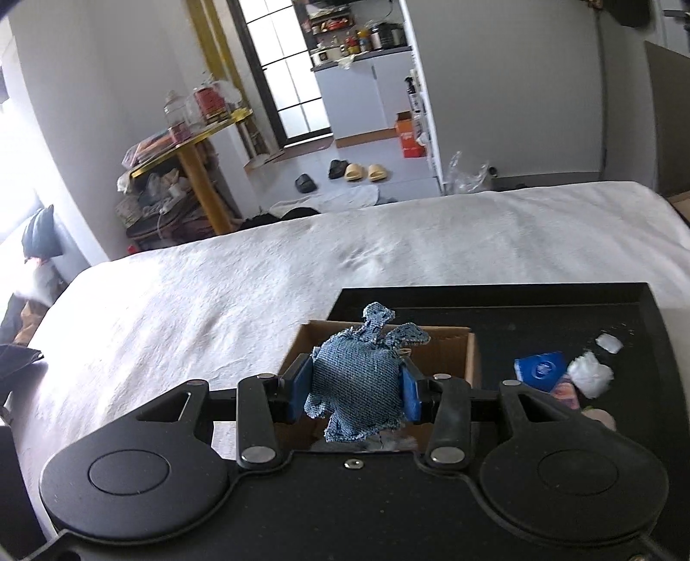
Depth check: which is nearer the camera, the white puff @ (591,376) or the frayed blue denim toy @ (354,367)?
frayed blue denim toy

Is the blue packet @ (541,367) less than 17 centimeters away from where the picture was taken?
no

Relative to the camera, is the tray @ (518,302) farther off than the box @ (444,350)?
yes

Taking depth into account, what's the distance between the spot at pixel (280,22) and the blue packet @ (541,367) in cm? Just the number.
330.8

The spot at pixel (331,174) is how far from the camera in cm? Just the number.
201.8

